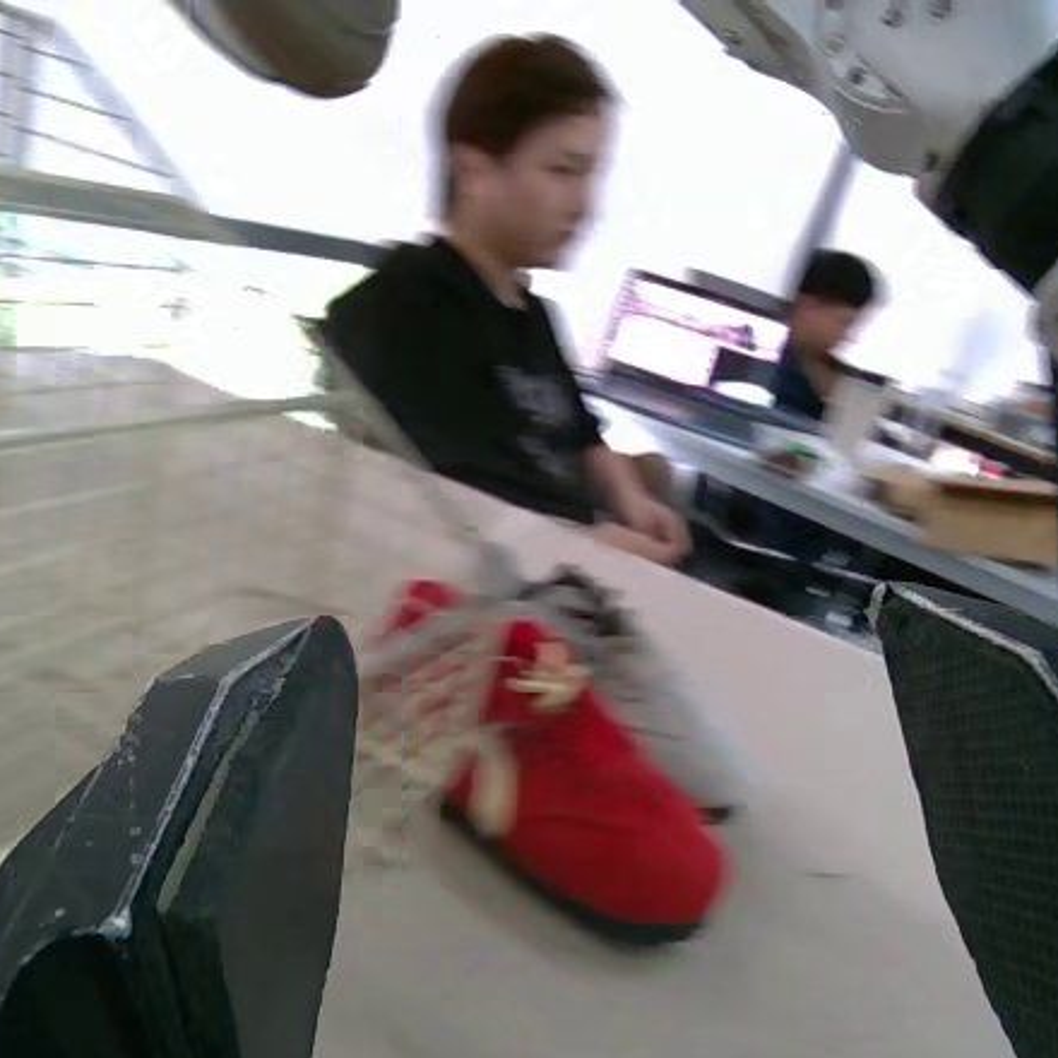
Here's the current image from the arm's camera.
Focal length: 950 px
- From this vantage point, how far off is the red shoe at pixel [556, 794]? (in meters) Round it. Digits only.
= 0.33
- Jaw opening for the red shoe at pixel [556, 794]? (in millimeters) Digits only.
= 61
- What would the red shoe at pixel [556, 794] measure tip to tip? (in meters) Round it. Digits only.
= 0.10
